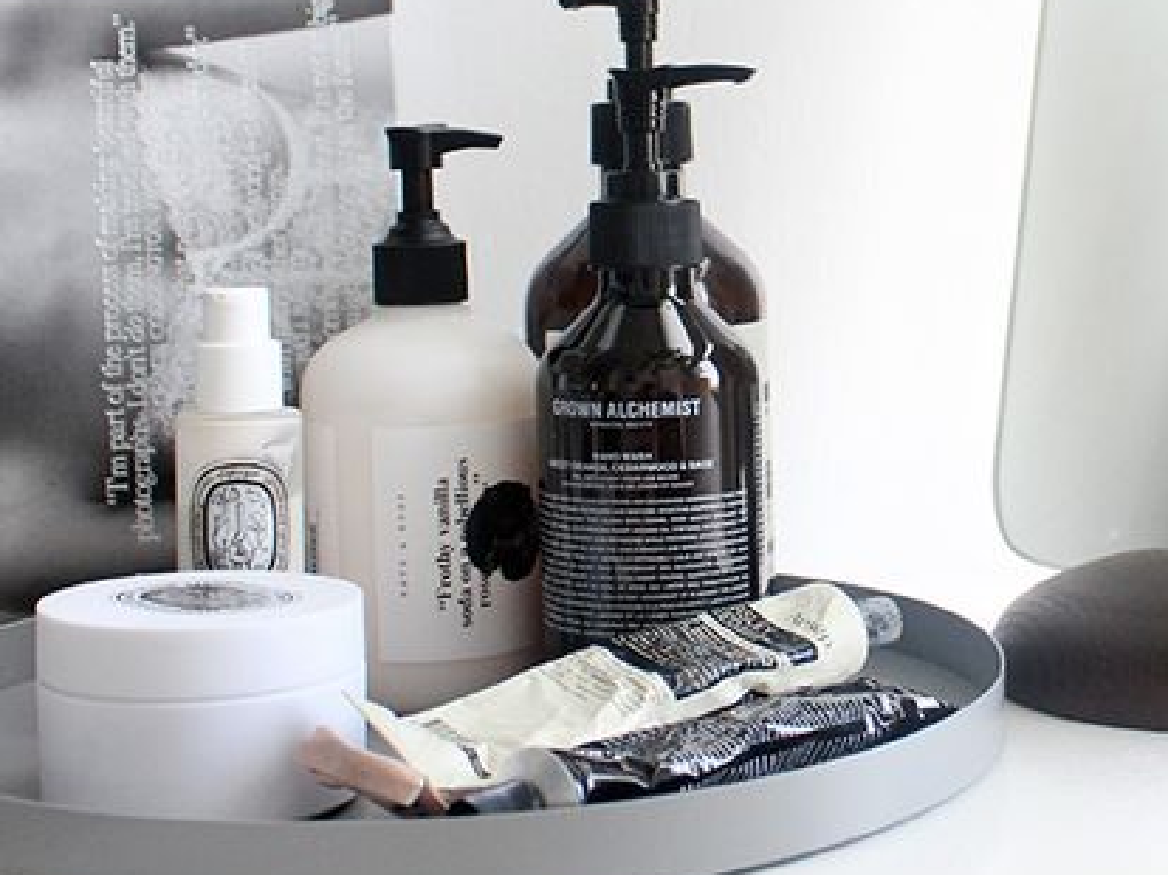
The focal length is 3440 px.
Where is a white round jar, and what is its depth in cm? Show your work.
Location: (196, 692)
Edges: (38, 715), (362, 664)
Apparent size = √((362 − 38)² + (715 − 664)²) = 328 px
Actual size ≈ 9.5 cm
Distance = focal length × actual size ÷ apparent size = 3440 × 9.5 ÷ 328 = 99.6 cm
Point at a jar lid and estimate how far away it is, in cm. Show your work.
Location: (198, 636)
Edges: (38, 642), (362, 628)
Apparent size = √((362 − 38)² + (642 − 628)²) = 324 px
Actual size ≈ 9.4 cm
Distance = focal length × actual size ÷ apparent size = 3440 × 9.4 ÷ 324 = 99.8 cm
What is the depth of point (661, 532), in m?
1.10
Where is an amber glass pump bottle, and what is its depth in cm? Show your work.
Location: (647, 413)
Edges: (641, 628), (658, 69)
Apparent size = √((658 − 641)² + (628 − 69)²) = 559 px
Actual size ≈ 17.9 cm
Distance = focal length × actual size ÷ apparent size = 3440 × 17.9 ÷ 559 = 110.2 cm
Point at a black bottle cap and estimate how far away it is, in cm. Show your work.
Location: (644, 167)
Edges: (633, 266), (667, 63)
Apparent size = √((667 − 633)² + (266 − 63)²) = 206 px
Actual size ≈ 6.7 cm
Distance = focal length × actual size ÷ apparent size = 3440 × 6.7 ÷ 206 = 111.9 cm
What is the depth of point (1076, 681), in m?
1.17
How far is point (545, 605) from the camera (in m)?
1.12
